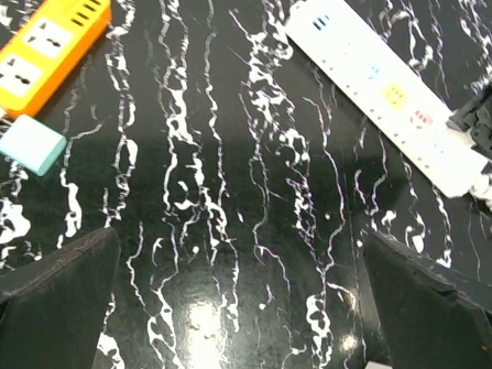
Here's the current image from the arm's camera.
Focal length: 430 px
If the white power strip at (324, 25) slides right in the image, does the sideways gap between it and the orange power strip at (30, 68) get smaller?
(a) no
(b) yes
Answer: (a)
Which way, left or right, would I slide the gripper in a photo edit to move it away from the orange power strip at (30, 68)?
(a) left
(b) right
Answer: (b)
